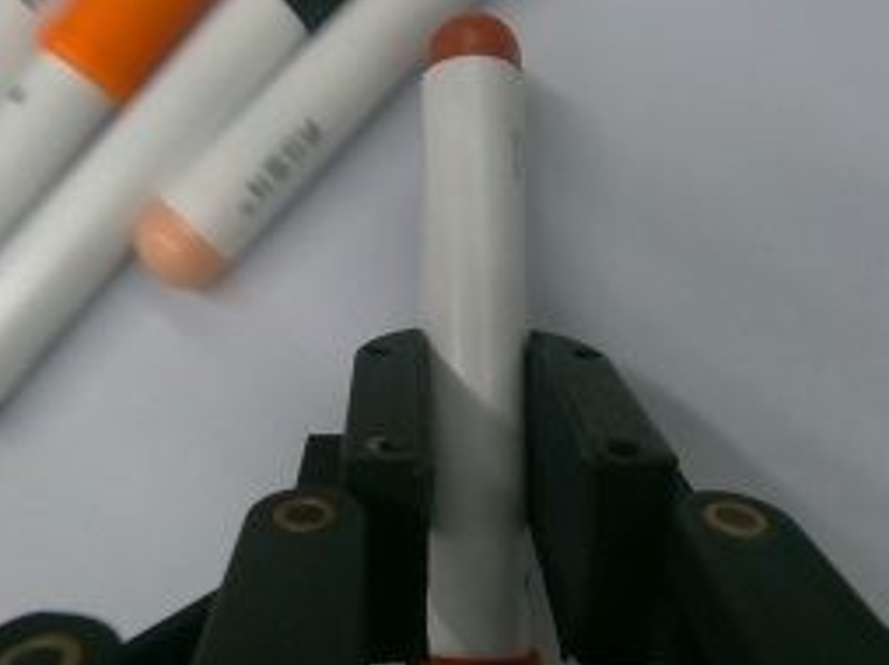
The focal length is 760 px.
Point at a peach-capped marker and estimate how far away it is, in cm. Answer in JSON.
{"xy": [225, 197], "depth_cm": 12.0}
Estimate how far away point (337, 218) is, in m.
0.130
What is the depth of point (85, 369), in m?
0.130
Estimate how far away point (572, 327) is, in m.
0.124
